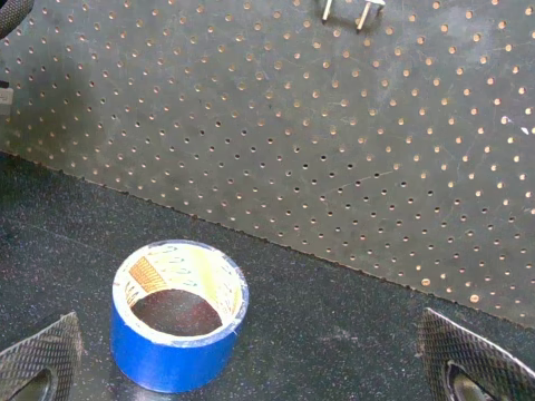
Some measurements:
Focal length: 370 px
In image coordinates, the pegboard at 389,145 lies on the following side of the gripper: right.
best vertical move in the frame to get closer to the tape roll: down
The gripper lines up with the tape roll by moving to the left.
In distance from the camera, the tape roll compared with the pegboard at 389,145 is closer.
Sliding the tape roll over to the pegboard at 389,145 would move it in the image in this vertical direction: up.
